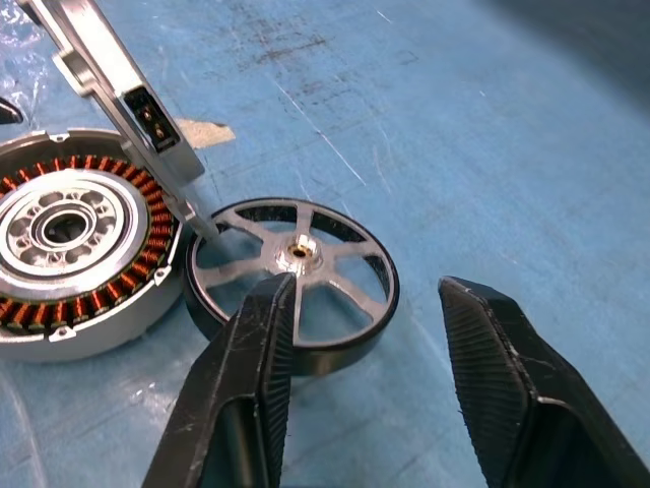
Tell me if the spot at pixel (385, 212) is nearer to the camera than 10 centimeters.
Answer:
No.
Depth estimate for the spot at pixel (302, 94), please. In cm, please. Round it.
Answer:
Approx. 26 centimeters.
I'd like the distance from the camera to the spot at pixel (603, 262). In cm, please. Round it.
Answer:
Approx. 21 centimeters.
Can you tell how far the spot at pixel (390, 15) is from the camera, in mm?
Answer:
Approx. 327 millimeters.
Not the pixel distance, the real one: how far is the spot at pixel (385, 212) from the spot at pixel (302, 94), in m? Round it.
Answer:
Approx. 0.10 meters.
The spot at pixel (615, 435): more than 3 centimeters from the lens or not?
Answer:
Yes.
